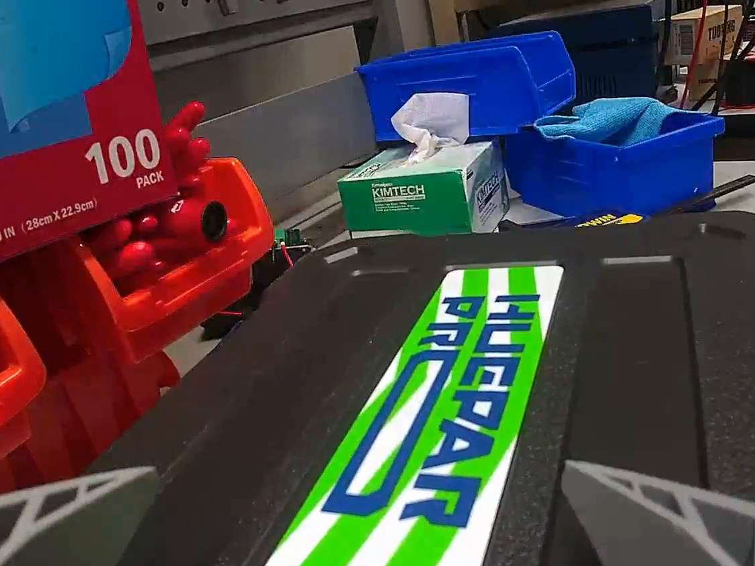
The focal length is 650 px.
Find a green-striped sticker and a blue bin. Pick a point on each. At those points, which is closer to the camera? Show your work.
Green-striped sticker: at (386, 542), depth ≈ 12.3 cm
Blue bin: at (571, 177), depth ≈ 55.5 cm
Comparison: 12.3 < 55.5
Closer: green-striped sticker
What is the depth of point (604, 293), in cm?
19.7
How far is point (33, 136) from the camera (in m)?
0.235
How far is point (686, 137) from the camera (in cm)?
49.8
